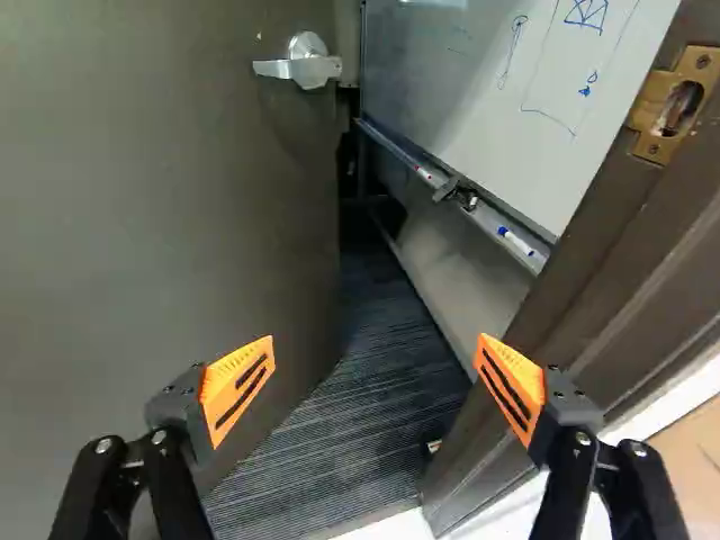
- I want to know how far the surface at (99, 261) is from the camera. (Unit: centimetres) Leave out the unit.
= 36.7
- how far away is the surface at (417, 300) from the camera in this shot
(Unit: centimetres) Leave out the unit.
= 147.3
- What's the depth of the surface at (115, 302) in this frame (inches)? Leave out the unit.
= 15.9
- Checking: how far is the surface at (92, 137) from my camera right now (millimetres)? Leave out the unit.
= 311
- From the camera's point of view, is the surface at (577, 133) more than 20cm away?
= yep
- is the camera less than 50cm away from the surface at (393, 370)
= nope
